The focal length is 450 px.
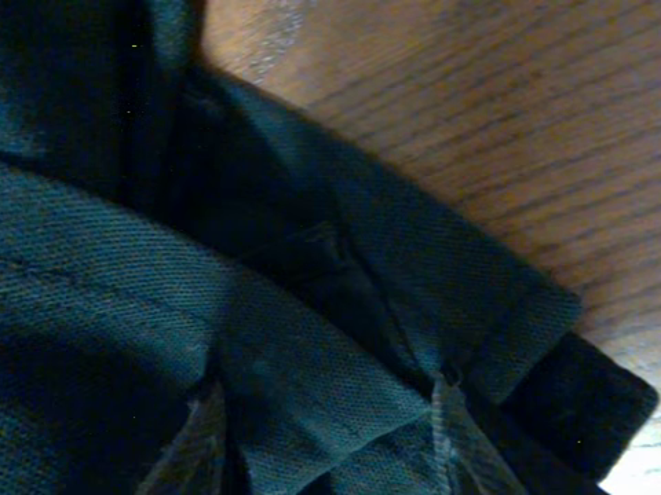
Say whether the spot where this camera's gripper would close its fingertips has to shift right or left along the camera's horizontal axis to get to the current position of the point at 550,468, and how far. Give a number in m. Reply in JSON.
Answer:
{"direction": "right", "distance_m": 0.029}

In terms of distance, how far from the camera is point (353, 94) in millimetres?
84

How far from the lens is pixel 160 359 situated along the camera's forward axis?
89 millimetres

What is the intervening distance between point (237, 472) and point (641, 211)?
9.0 cm

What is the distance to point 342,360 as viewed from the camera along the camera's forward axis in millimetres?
87

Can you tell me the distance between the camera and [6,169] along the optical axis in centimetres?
7.6

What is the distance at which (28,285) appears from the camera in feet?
0.266

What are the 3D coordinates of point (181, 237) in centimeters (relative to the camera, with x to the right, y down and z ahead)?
(-2.7, -0.2, 8.1)

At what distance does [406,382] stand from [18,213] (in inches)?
3.08

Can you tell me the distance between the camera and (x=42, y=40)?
7.7cm

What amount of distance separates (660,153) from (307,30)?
0.209 ft

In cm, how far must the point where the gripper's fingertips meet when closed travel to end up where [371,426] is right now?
1.1

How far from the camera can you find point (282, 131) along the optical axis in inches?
3.38

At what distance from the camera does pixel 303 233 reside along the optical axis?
0.288 feet

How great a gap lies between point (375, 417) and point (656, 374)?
0.053 meters

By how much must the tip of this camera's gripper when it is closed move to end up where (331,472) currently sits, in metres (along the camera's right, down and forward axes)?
(0.001, 0.015, 0.003)

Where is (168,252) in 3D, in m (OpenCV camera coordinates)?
(-0.029, 0.001, 0.081)

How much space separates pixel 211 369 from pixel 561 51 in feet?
0.278

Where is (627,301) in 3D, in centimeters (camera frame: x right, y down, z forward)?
(5.4, 1.0, 8.1)

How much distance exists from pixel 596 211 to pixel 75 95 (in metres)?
0.095

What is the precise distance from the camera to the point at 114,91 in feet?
0.281
